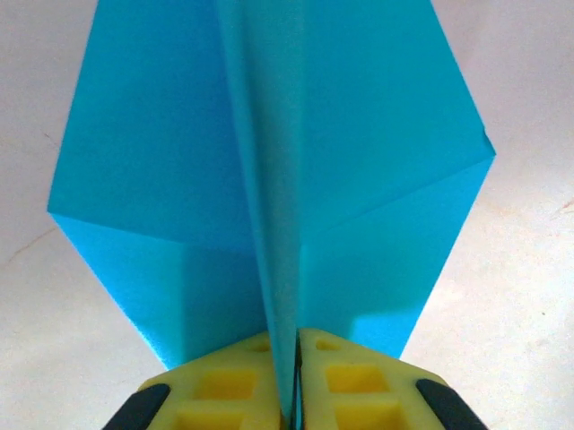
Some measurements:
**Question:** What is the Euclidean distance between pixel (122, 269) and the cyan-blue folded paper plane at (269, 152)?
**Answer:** The distance from pixel (122, 269) to the cyan-blue folded paper plane at (269, 152) is 4.0 centimetres.

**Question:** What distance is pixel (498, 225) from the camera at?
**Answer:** Measured from the camera, pixel (498, 225) is 11.4 centimetres away.

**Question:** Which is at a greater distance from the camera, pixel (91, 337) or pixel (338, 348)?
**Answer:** Given pixel (91, 337) and pixel (338, 348), the farther one from the lens is pixel (91, 337).

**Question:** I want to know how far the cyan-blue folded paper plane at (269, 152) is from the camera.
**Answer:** Measured from the camera, the cyan-blue folded paper plane at (269, 152) is 7.6 centimetres away.

